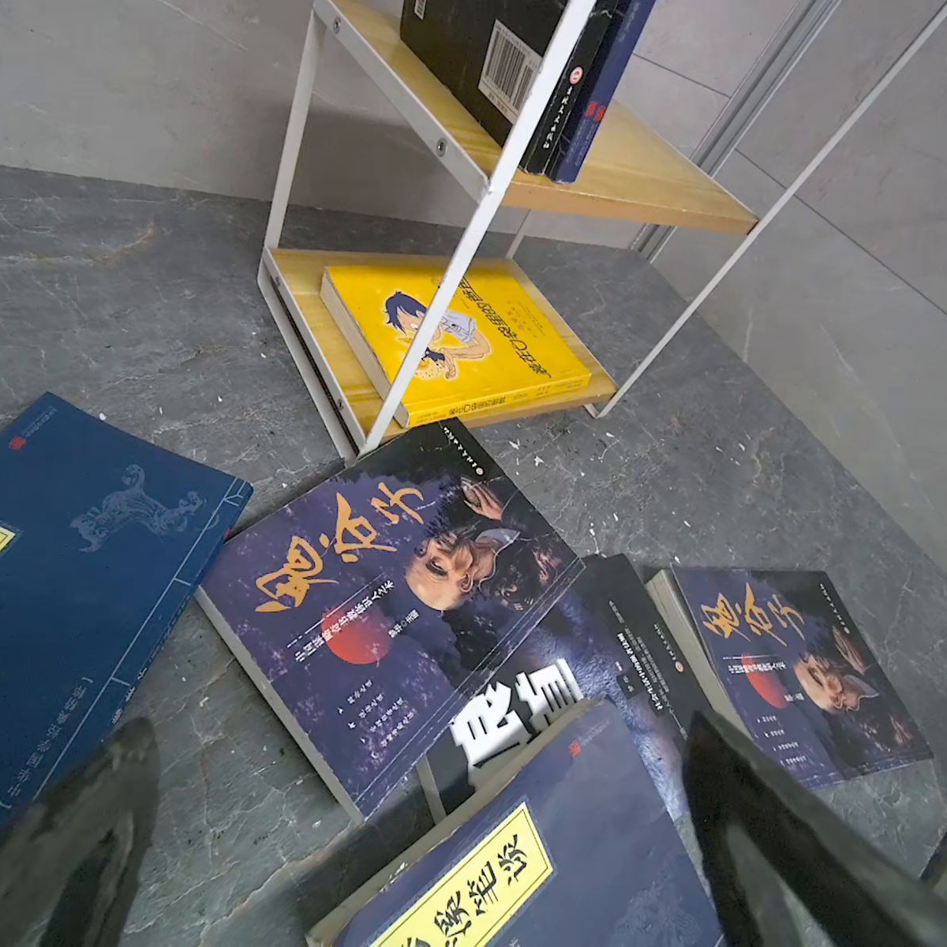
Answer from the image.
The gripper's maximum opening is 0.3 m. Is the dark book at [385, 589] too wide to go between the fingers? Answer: no
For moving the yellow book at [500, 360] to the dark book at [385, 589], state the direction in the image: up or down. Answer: down
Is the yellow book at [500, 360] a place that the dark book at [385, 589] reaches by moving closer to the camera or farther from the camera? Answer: farther
